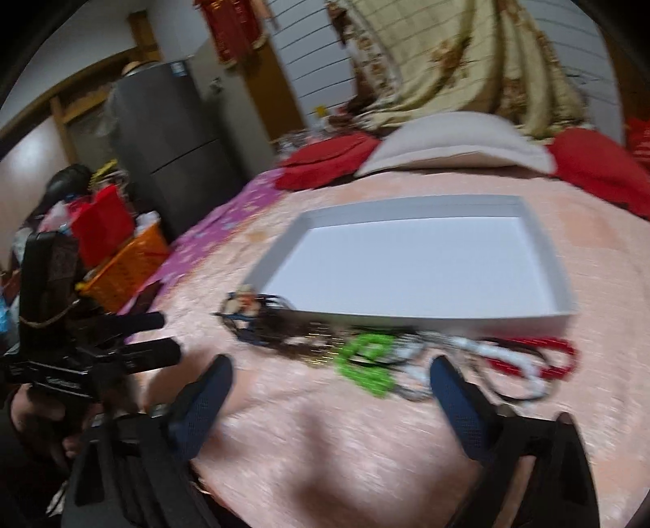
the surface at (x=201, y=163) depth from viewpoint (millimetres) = 1265
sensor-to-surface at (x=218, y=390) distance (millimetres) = 93
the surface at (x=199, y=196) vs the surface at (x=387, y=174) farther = surface at (x=199, y=196)
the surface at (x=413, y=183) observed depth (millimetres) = 433
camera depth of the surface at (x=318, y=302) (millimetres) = 266
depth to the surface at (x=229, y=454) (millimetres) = 156
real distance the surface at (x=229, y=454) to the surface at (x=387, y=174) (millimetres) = 548
